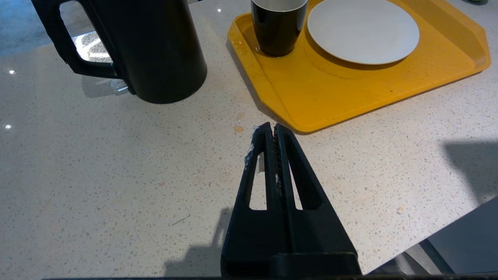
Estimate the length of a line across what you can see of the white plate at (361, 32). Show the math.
Physical span ≈ 19.8 cm
Edges: (309, 32), (419, 32)
Apparent span = 419 - 309 = 110 px
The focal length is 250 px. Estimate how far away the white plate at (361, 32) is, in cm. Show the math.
Depth = focal length × physical span / apparent span = 250 × 19.8 / 110 = 45.0 cm
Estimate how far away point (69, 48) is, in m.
0.331
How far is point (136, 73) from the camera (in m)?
0.363
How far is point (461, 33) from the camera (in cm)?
45.4
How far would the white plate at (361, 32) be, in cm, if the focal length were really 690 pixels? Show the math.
Depth = focal length × physical span / apparent span = 690 × 19.8 / 110 = 124.2 cm
